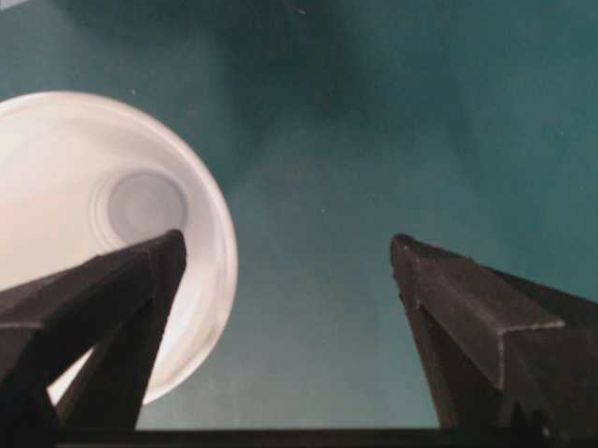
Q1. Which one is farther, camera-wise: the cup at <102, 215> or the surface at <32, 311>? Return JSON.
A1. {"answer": "cup at <102, 215>"}

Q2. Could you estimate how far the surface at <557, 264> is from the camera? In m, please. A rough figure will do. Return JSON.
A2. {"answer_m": 0.23}

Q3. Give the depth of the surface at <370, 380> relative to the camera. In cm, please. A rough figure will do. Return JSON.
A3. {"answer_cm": 23}

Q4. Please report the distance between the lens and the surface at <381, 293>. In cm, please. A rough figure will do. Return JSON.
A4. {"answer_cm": 23}

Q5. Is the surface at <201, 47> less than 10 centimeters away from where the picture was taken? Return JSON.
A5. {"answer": false}

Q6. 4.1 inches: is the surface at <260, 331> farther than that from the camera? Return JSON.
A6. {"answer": true}

